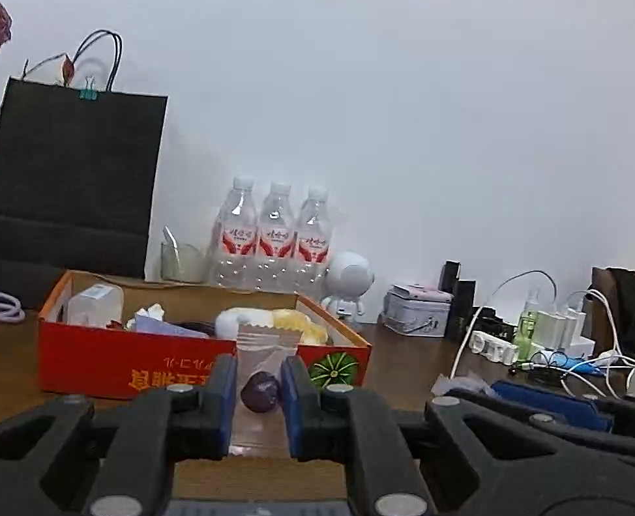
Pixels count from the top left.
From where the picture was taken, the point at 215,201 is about 31.0 in away.
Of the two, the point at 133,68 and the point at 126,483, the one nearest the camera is the point at 126,483.
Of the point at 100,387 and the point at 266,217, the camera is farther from the point at 266,217.
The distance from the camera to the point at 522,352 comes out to 30.3 in.
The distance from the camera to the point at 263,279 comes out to 30.9 in.
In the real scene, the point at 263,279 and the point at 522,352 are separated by 18.0 in, point to point.
